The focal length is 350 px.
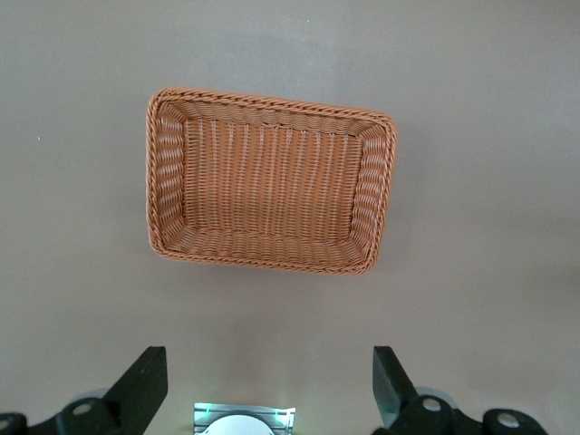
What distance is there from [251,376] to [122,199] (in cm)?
39.1

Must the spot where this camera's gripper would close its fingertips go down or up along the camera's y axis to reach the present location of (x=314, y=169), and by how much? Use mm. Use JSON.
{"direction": "up", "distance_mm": 145}

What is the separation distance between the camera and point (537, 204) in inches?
23.23

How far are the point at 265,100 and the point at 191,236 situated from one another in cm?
23.9

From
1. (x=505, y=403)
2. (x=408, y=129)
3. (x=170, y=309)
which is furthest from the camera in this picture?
(x=505, y=403)

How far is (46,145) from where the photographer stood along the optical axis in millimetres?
530

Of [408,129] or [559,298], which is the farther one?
[559,298]

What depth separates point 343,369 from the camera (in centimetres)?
66.1

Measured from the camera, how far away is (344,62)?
518 millimetres

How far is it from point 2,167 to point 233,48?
39.9 centimetres

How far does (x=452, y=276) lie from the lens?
2.031 ft

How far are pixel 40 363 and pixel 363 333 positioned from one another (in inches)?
23.22

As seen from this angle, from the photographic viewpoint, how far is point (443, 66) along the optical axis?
0.525 meters

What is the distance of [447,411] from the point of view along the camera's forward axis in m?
0.101

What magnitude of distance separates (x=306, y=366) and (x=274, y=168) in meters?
0.375

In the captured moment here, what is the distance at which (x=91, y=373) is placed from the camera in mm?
641

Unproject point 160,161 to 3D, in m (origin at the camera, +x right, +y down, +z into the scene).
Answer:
(-0.187, -0.084, 0.495)

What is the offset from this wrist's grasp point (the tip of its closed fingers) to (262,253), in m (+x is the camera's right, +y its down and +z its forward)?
(-0.037, -0.013, 0.379)

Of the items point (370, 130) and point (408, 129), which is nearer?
point (370, 130)

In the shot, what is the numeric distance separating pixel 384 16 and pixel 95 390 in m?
0.804

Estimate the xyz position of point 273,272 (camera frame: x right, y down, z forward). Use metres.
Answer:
(-0.034, 0.087, 0.602)

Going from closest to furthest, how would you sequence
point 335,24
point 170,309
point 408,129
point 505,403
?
1. point 335,24
2. point 408,129
3. point 170,309
4. point 505,403

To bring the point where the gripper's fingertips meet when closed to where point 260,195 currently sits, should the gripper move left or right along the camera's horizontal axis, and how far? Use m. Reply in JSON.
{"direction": "left", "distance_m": 0.041}

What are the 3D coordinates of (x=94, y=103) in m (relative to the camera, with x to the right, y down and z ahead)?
(-0.295, -0.175, 0.518)

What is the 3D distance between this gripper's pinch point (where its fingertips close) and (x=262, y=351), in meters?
0.511

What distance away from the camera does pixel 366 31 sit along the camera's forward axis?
0.508m
